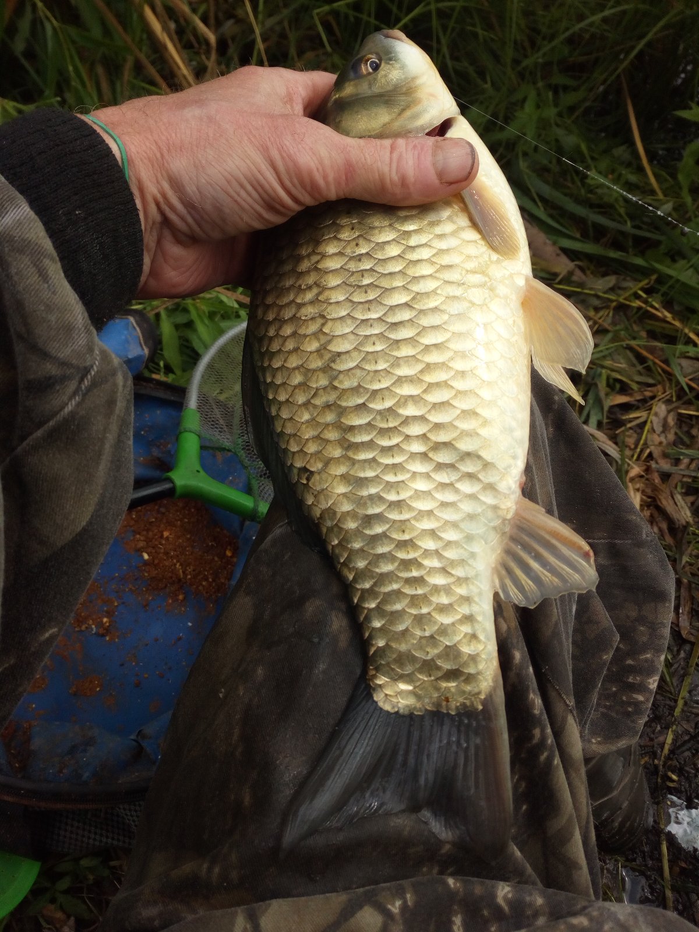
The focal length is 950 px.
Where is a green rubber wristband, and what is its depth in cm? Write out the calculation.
Location: (115, 139)
Opposite edges: (91, 114), (128, 180)
Apparent size = sqrt((128 - 91)^2 + (180 - 114)^2) = 76 px
Actual size: about 3.7 cm
Depth = focal length * actual size / apparent size = 950 * 3.7 / 76 = 46.2 cm
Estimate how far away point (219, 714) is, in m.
0.45
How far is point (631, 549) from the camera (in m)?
0.55
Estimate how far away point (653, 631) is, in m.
0.54
